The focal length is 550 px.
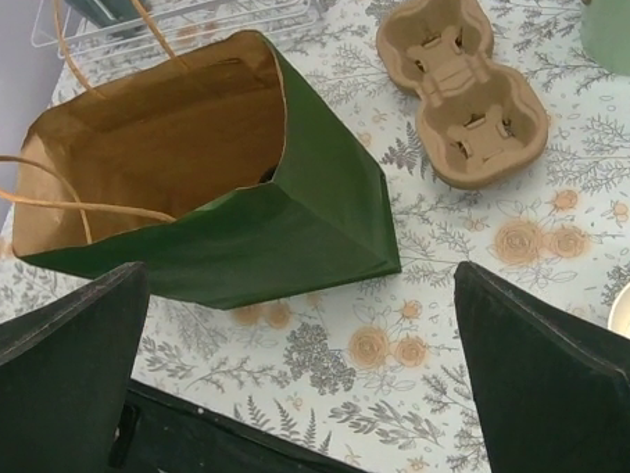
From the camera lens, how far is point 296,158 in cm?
33.0

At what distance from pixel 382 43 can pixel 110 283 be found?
482 millimetres

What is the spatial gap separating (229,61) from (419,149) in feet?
0.856

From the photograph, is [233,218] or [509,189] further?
[509,189]

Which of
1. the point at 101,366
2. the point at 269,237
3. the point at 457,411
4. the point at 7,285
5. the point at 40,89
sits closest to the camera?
the point at 101,366

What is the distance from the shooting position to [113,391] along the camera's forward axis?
4.93 inches

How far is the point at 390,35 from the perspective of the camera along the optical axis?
552 mm

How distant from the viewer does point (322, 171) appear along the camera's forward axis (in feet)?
1.219

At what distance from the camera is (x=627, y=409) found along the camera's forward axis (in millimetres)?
72

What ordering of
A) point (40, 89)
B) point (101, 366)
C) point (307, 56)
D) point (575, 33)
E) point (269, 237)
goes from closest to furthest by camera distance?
point (101, 366) < point (269, 237) < point (575, 33) < point (307, 56) < point (40, 89)

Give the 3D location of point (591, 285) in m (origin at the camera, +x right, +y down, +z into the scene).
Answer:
(0.235, 0.041, 0.468)

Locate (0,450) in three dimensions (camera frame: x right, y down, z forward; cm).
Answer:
(-4.6, 3.1, 8.0)

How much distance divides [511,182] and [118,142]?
14.13 inches

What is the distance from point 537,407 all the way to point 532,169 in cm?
45.4

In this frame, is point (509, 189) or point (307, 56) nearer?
point (509, 189)

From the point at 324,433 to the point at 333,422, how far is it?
14mm

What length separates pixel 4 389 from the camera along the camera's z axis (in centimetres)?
8.0

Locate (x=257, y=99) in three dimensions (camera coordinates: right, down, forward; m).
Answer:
(-0.044, -0.105, 0.412)

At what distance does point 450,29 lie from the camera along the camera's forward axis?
557 mm

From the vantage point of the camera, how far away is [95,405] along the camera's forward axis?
0.375 feet

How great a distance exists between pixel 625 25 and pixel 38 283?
751 millimetres

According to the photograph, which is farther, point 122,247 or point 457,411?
point 457,411

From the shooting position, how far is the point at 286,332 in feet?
1.892
